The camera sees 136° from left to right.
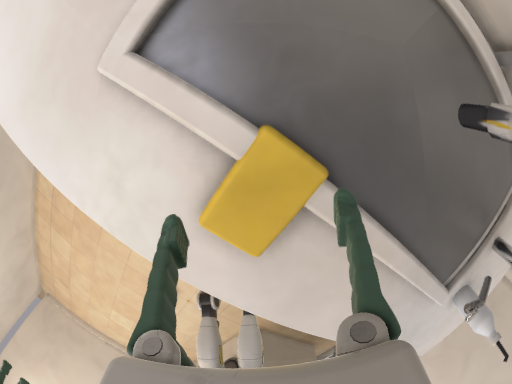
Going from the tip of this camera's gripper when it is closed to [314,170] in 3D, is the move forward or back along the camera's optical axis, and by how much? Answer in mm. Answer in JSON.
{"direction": "forward", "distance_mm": 43}

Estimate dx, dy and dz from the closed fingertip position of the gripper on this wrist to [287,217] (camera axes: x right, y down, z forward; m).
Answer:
(0.034, 0.006, 0.063)

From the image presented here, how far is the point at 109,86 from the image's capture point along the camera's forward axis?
0.208 meters

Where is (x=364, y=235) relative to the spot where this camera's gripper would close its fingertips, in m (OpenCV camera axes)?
(0.060, 0.002, -0.066)

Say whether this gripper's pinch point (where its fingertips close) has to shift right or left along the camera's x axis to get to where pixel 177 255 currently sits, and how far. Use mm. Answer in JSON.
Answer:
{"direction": "left", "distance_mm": 58}

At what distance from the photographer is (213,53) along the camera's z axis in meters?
0.196

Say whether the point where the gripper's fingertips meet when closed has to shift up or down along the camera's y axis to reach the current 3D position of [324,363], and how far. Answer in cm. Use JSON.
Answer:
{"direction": "down", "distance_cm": 2.3}

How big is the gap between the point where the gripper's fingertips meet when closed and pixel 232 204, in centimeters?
6.4

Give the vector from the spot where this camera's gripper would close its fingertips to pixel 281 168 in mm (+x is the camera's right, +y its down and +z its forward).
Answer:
(25, -46, 43)

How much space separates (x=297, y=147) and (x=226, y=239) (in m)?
0.133

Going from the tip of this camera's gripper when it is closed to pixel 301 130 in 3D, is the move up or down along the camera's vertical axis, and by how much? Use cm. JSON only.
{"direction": "up", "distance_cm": 9.0}

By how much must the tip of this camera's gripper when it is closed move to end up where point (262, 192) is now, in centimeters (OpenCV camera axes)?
(0.5, -2.2, 5.2)

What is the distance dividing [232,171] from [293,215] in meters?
0.083

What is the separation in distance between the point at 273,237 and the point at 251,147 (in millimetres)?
107

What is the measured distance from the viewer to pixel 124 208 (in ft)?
0.881

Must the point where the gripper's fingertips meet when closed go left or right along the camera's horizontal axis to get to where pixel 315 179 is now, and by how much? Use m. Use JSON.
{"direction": "right", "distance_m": 0.061}

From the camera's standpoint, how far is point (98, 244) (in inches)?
57.49

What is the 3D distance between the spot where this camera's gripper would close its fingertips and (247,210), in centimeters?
6.1

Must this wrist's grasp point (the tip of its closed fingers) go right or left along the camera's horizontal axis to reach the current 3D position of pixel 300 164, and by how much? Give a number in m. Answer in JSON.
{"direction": "right", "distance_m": 0.044}

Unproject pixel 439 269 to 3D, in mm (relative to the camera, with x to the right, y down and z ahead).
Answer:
(378, 160, 310)
